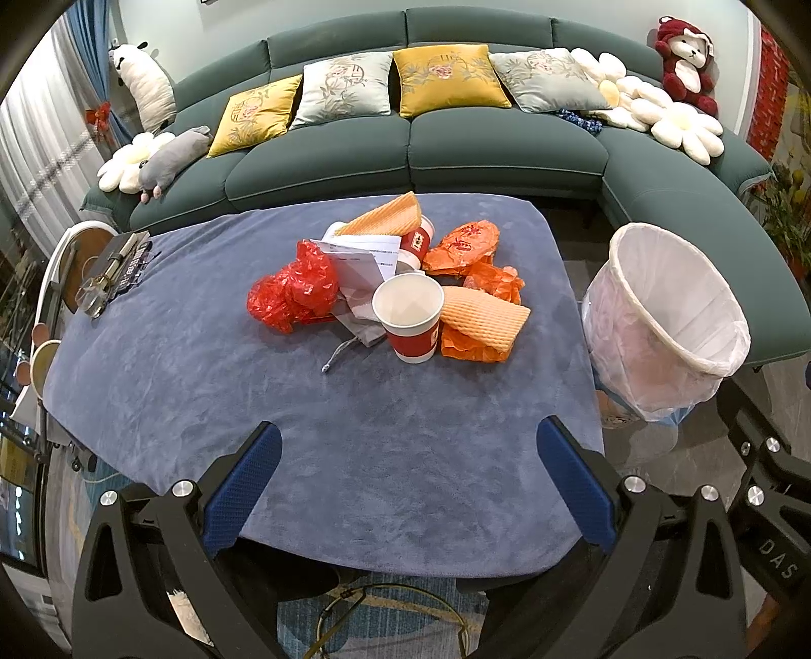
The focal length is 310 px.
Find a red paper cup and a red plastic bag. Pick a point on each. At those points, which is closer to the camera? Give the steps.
Red paper cup: pixel (406, 303), depth ≈ 30.0 cm
Red plastic bag: pixel (302, 291), depth ≈ 33.5 cm
Depths: 30.0 < 33.5
Answer: red paper cup
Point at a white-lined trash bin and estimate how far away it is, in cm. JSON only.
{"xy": [634, 314], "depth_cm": 25.8}
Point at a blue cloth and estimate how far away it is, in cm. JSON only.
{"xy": [406, 470], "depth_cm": 28.5}
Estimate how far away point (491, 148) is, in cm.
83.5
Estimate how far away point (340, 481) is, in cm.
28.3
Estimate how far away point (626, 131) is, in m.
0.85
